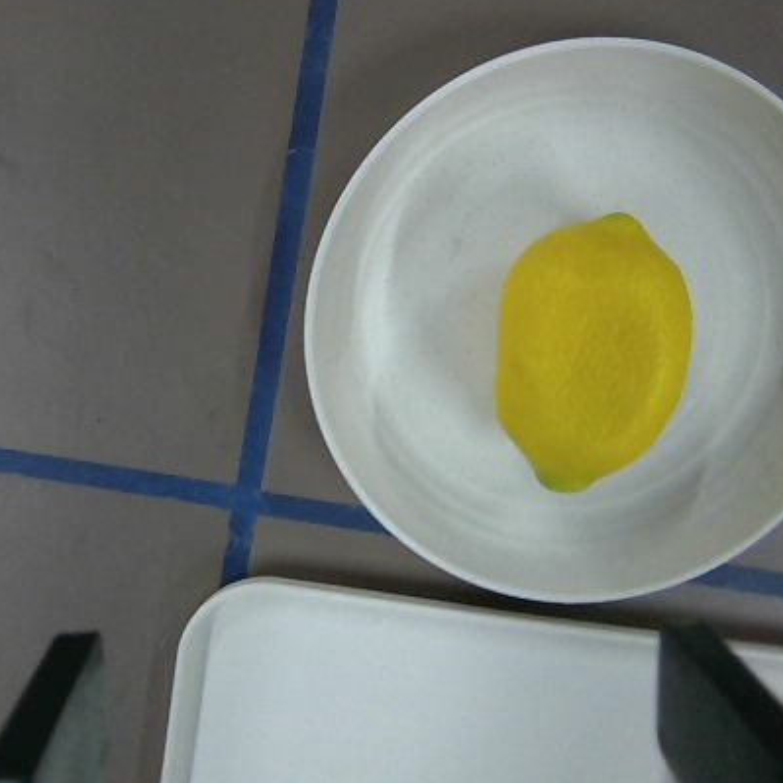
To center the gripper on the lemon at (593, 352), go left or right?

The lateral correction needed for the lemon at (593, 352) is to the right.

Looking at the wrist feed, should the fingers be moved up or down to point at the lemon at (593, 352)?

To aim directly at the lemon at (593, 352), the end effector must shift, in its own camera frame, up.

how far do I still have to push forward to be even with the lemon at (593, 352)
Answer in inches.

In the gripper's forward direction, the gap from the tips to the lemon at (593, 352) measures 5.0 in.

